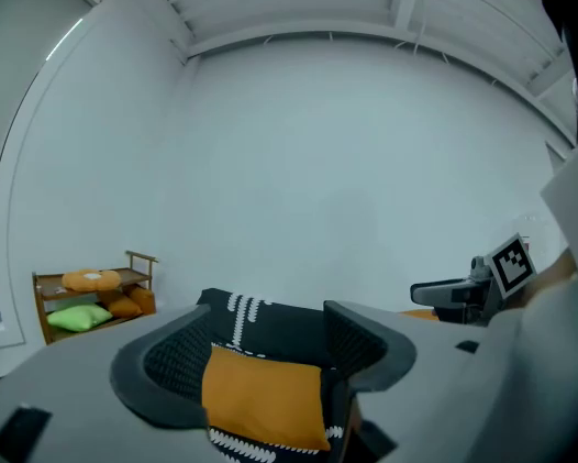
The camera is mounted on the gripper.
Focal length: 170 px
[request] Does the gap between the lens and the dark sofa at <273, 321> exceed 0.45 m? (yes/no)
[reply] yes
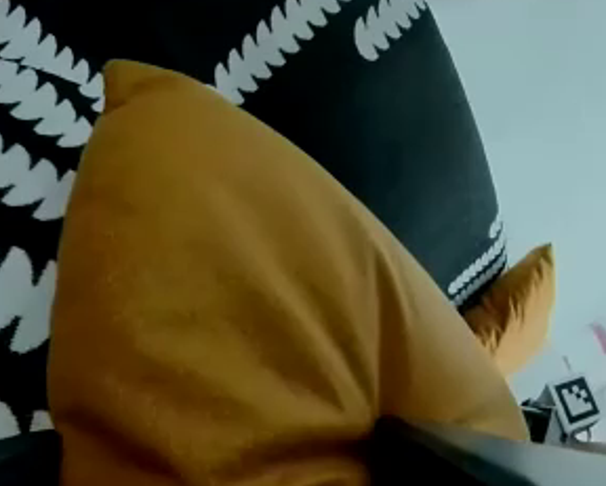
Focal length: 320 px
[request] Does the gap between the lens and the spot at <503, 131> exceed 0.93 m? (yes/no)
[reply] no
